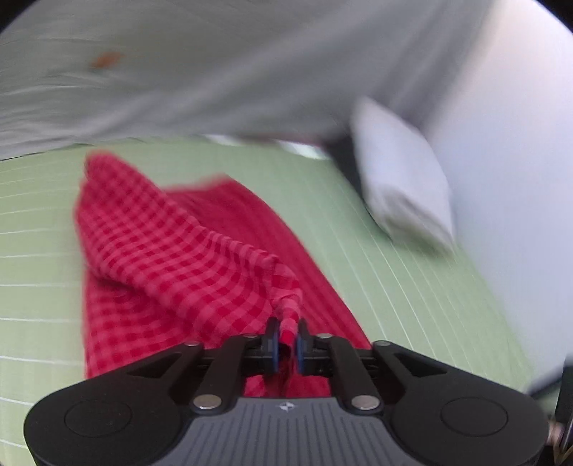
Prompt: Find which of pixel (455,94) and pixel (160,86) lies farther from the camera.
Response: pixel (455,94)

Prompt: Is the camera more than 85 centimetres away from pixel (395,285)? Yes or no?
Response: no

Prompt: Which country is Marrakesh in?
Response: Morocco

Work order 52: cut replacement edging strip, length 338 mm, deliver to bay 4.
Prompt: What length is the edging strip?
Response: The edging strip is 338 mm long.

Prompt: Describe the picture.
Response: A rumpled red cloth lies on a pale green surface, with a dark gripper along the bottom edge and a white object near the far edge.

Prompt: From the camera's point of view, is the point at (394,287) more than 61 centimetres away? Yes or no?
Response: no

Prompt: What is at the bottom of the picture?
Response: It is a dark robotic or hand-held gripper.

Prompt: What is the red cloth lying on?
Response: The red cloth is lying on a pale green surface.

